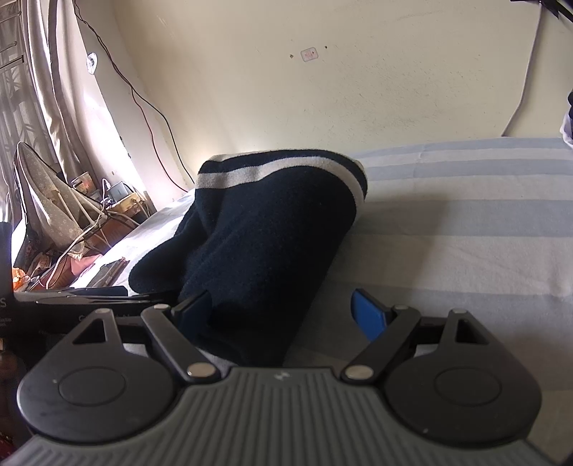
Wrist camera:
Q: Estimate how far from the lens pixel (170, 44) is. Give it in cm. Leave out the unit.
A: 57.1
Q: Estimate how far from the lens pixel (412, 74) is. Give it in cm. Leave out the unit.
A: 37.2
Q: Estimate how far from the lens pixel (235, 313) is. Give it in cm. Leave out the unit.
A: 14.3
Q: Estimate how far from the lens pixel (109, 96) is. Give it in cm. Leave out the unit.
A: 63.3
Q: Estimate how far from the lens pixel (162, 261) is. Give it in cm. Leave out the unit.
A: 24.6
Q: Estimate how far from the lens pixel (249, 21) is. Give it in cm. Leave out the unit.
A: 45.0
